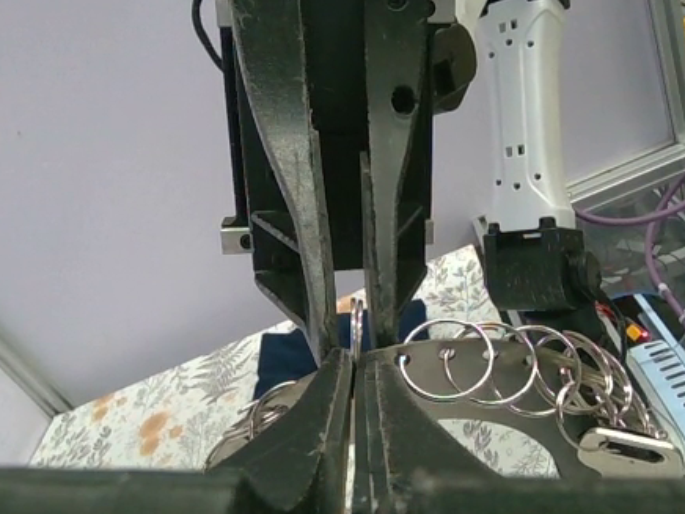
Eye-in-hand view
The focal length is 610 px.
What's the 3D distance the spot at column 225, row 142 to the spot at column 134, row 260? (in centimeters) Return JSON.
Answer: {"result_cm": 23}
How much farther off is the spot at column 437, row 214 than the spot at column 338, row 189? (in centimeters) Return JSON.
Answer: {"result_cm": 65}
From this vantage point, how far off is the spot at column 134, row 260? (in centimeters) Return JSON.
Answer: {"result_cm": 88}
